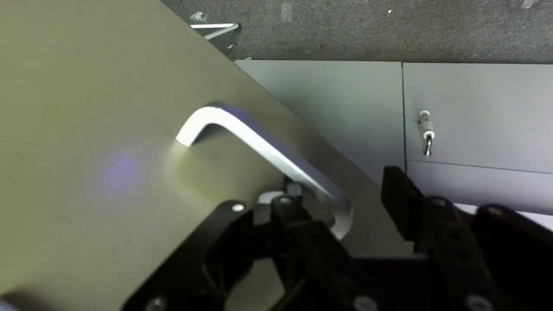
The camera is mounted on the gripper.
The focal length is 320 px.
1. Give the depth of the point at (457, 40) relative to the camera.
1.104 meters
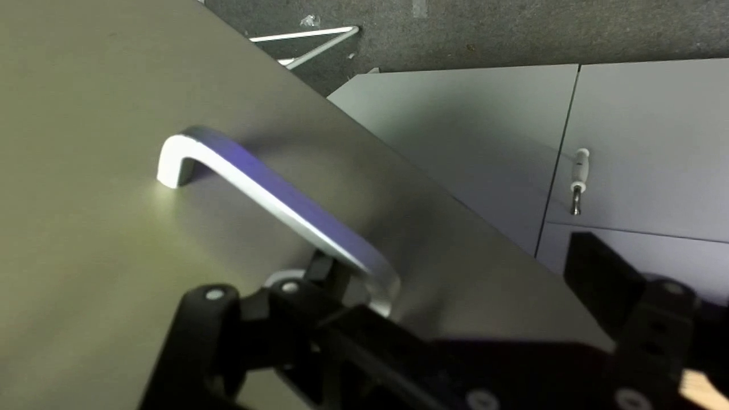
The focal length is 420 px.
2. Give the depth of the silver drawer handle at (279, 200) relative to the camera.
0.125 meters
